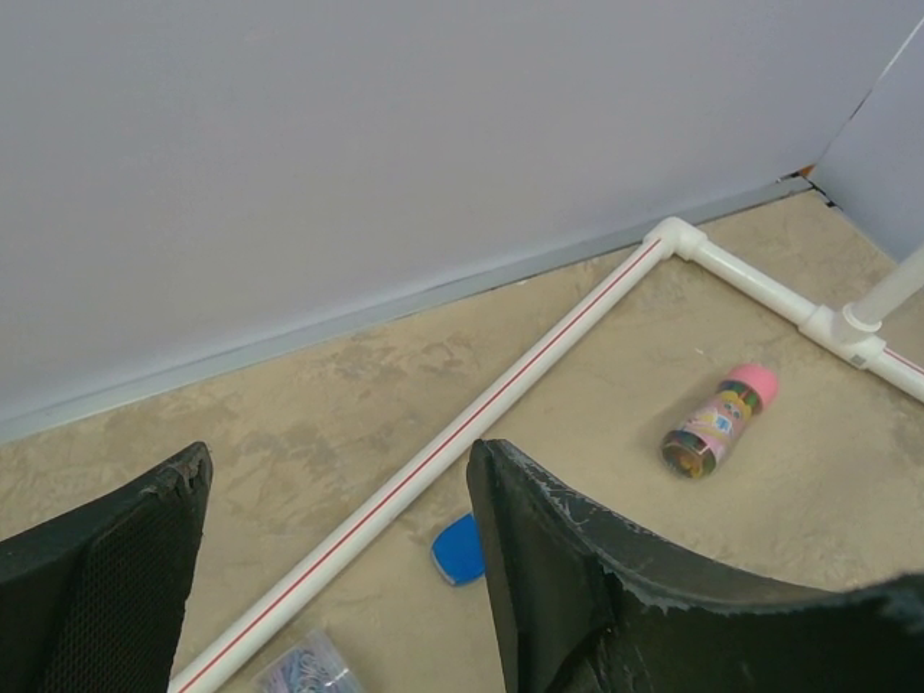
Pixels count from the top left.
Turn this photo 90° to the right: does the pink cylinder seen at (716, 422) end up below or above the blue cap seen at (459, 549)?
below
The gripper is over the blue cap seen at (459, 549) and must go to the pink cylinder seen at (716, 422). Which way across the image should it move, left or right?
right
